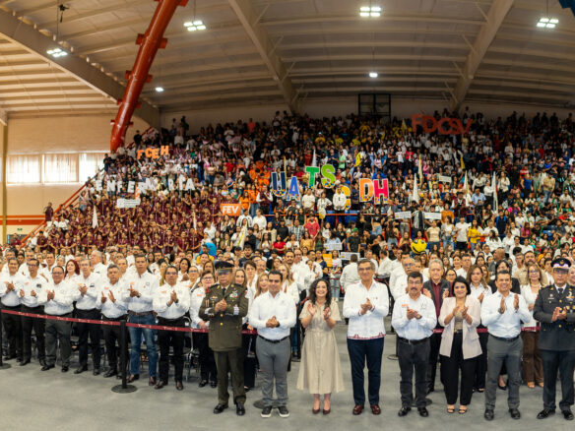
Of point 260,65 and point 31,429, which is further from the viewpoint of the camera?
point 260,65

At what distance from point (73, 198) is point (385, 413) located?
2432cm

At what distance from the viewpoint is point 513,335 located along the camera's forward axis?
6.52m

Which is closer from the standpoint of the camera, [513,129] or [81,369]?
[81,369]

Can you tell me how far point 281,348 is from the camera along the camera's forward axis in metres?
7.06

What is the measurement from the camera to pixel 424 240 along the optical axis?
17.3 m

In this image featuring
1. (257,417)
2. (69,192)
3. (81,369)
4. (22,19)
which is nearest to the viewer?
(257,417)

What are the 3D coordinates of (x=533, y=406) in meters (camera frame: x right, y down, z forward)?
(3.03, 2.38, 6.87)

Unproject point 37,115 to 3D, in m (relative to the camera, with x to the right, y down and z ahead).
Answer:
(-12.50, -5.08, 31.71)

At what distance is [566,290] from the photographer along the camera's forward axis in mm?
6401

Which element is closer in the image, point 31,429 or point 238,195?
point 31,429

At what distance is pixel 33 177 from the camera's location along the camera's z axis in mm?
32060

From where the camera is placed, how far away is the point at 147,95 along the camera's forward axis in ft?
96.2

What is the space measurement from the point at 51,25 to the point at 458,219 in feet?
52.1

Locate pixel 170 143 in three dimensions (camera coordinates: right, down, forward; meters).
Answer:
(-5.50, -3.48, 29.10)

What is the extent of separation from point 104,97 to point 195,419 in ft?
80.4

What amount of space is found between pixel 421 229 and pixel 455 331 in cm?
1158

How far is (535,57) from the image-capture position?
22520 mm

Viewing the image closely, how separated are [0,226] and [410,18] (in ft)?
78.4

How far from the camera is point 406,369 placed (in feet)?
22.4

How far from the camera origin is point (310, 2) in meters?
19.2

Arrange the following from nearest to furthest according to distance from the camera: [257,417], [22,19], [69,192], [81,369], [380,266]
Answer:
[257,417] < [81,369] < [380,266] < [22,19] < [69,192]

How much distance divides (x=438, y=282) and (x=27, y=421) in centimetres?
522
